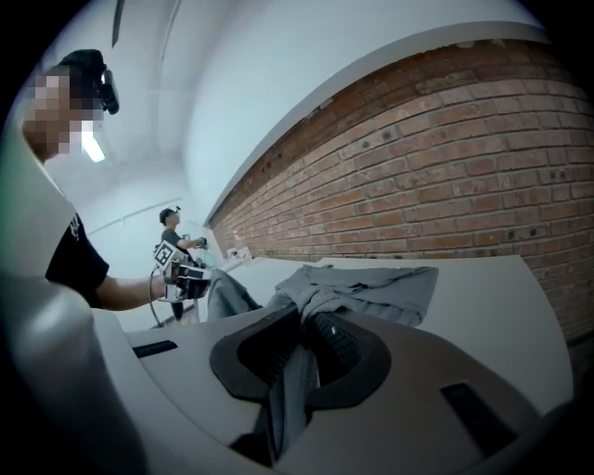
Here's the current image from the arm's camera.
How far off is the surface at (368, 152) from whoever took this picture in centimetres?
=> 45.1
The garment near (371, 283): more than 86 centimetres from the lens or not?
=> No.
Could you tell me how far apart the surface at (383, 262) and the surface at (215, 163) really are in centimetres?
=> 141.7
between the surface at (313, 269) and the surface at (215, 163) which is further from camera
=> surface at (215, 163)
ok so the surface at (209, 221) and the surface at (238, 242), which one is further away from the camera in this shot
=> surface at (209, 221)
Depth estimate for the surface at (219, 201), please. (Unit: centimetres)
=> 142.7
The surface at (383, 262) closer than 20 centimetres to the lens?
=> No.
